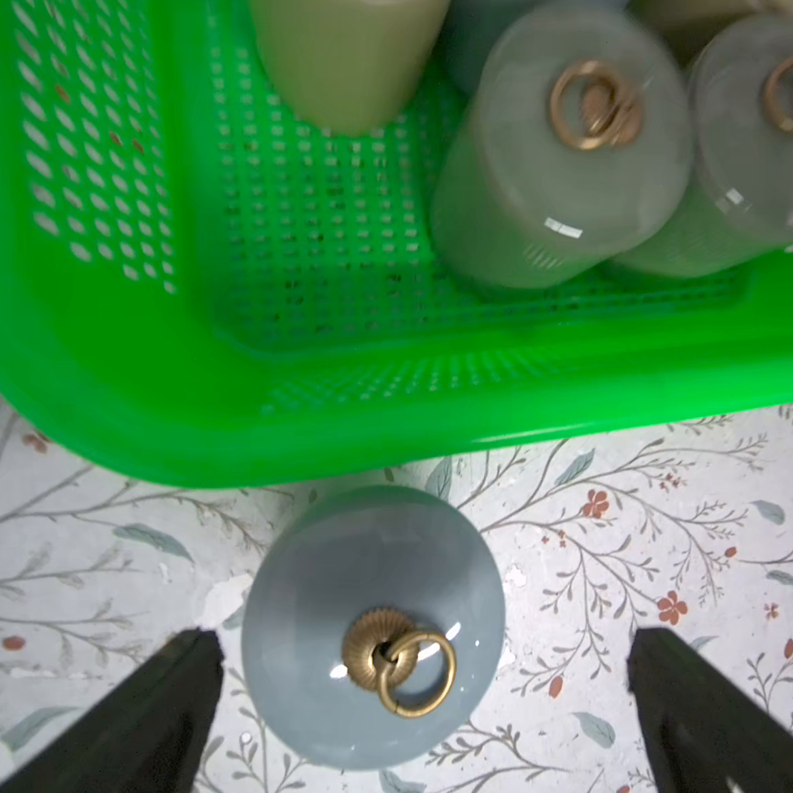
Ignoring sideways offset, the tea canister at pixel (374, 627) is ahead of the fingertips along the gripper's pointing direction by 2.2 centimeters.
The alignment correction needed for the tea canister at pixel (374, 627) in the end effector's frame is 1.7 centimeters to the left and 2.1 centimeters down.
